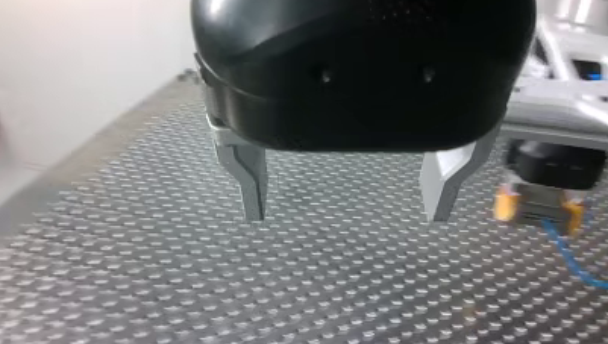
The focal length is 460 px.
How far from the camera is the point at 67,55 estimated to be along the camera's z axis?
1497 millimetres

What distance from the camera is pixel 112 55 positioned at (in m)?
1.451

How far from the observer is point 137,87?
4.917 feet

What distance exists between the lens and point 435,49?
0.247ft

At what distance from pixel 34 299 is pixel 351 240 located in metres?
0.284

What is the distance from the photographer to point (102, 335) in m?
0.356

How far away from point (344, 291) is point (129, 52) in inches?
49.69

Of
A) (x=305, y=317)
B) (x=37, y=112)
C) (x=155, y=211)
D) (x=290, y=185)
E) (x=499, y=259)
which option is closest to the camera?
(x=305, y=317)

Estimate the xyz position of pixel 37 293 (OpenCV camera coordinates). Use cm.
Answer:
(-22.4, 10.2, 39.0)

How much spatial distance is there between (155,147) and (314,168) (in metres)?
0.210

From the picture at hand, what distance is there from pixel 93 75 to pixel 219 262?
1307 millimetres

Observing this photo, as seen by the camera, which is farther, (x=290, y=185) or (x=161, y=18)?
(x=161, y=18)

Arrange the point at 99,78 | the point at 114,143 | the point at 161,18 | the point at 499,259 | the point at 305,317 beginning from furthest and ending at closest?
the point at 99,78
the point at 161,18
the point at 114,143
the point at 499,259
the point at 305,317

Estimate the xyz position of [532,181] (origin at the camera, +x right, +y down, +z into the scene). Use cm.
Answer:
(18.0, 0.7, 35.9)

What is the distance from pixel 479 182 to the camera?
1.843 ft

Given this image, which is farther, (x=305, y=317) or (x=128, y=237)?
(x=128, y=237)

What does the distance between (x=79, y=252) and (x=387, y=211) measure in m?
0.311

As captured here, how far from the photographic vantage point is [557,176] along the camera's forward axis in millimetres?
352

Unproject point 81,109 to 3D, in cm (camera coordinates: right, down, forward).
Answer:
(-76.6, -21.3, 161.3)

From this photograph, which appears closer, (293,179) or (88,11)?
(293,179)

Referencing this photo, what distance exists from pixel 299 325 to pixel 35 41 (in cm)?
151.1

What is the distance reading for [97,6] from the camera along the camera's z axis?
1.361 metres

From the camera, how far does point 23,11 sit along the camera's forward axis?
1441mm
